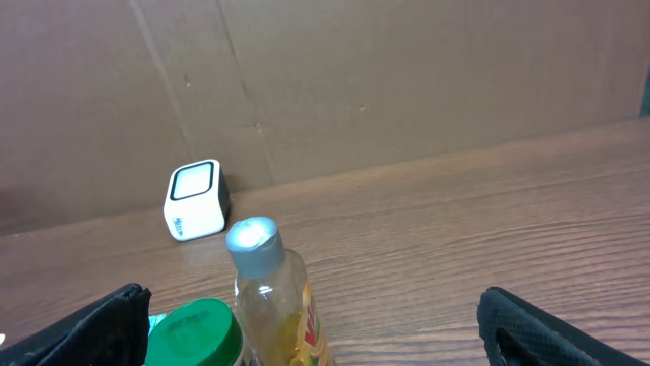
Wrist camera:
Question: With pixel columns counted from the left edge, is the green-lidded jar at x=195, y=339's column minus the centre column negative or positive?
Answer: negative

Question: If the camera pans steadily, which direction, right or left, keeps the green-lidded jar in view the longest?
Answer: left

